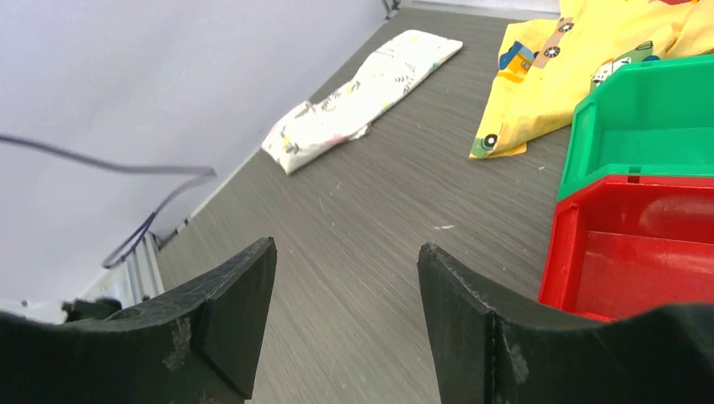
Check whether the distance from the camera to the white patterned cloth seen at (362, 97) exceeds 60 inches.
no
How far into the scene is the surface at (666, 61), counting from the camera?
approx. 0.305 meters
